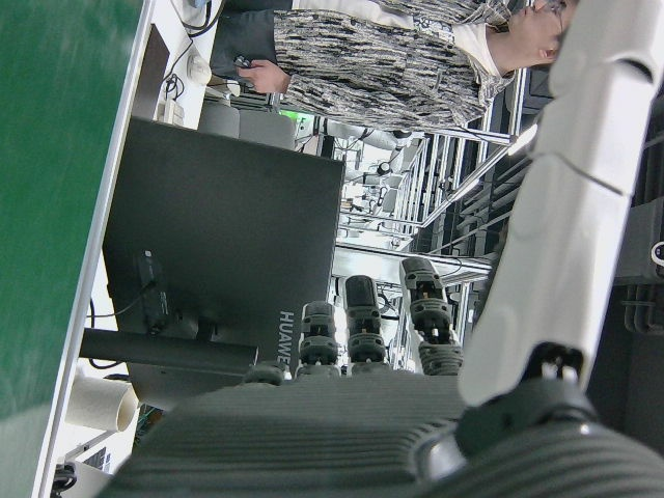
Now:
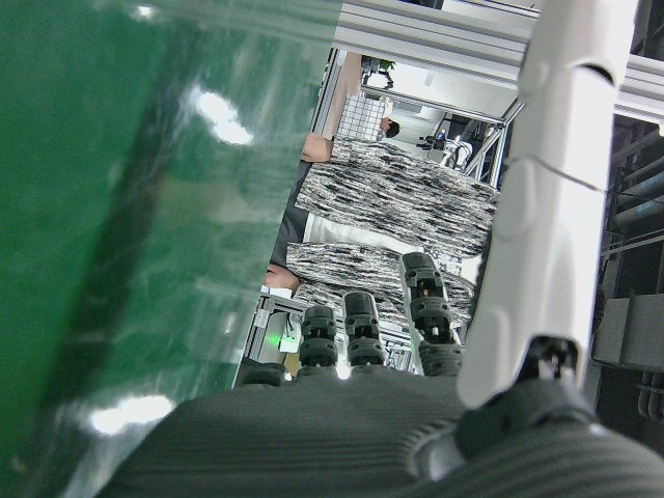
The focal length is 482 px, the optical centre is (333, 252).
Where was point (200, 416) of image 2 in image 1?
on the gripper
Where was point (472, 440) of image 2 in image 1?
on the gripper
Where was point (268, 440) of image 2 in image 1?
on the gripper
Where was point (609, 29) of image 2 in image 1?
moved
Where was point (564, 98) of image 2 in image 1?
moved
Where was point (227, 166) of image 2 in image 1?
out of view
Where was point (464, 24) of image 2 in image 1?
out of view
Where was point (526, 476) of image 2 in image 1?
on the gripper
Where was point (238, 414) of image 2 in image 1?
on the gripper
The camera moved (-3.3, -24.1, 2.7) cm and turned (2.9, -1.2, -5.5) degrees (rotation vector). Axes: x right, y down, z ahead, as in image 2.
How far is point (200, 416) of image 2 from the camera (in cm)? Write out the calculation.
In image 1: it moves with the camera, so can't triangulate
Depth ≈ 9.7 cm
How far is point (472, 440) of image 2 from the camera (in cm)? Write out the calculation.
In image 1: it moves with the camera, so can't triangulate
Depth ≈ 8.0 cm
